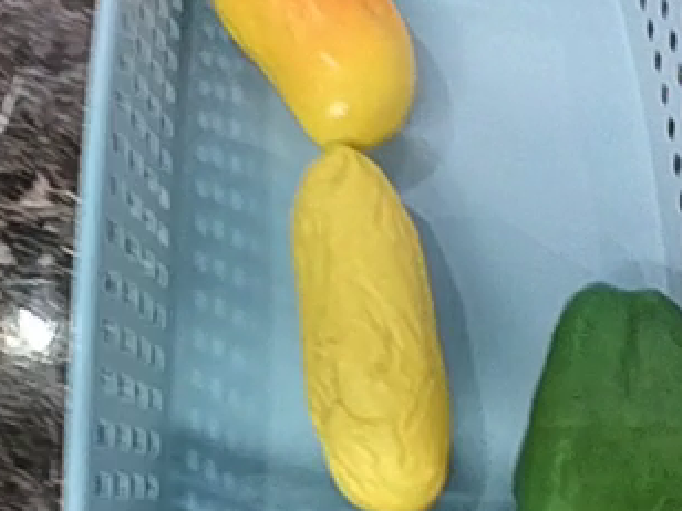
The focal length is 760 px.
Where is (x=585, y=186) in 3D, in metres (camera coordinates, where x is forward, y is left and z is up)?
(0.292, -0.097, 0.029)

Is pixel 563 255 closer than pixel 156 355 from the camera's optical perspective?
No

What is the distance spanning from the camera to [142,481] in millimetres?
225

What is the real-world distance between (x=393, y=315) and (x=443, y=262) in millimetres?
61

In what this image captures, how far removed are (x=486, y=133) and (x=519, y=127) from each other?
0.014 meters

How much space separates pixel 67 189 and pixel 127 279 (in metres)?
0.093

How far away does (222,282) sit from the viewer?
0.283m

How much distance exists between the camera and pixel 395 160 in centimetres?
29.6

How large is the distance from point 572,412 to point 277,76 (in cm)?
15.2

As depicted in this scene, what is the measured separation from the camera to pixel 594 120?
301 millimetres

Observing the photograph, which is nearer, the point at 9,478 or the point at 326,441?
the point at 326,441

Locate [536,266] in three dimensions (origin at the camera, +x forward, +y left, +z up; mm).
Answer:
(283, -74, -3)

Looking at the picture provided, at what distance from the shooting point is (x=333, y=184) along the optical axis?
24.7cm

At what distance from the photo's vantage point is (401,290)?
0.233m

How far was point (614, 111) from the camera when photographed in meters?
0.302

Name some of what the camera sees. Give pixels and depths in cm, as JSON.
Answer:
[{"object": "yellow vegetable", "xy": [370, 337], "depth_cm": 22.6}, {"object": "green pepper", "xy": [629, 428], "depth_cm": 20.5}]

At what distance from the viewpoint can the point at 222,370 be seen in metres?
0.273

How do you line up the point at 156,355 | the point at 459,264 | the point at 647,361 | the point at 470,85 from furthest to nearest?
the point at 470,85
the point at 459,264
the point at 156,355
the point at 647,361
